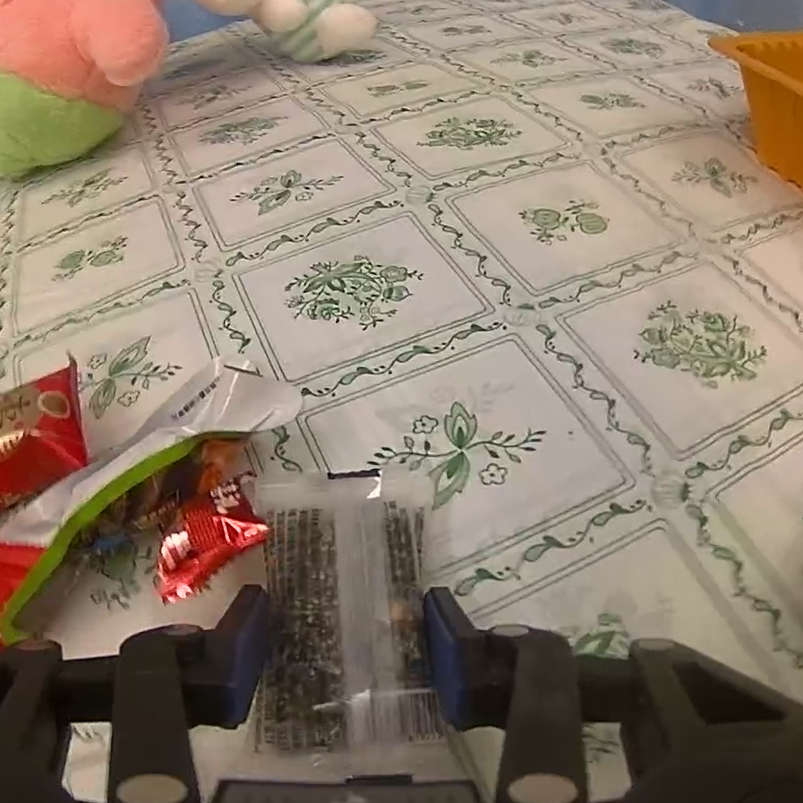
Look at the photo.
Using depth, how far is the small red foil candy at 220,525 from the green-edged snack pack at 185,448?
32 millimeters
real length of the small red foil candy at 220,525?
30 millimeters
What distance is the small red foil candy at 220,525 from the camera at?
164 millimeters
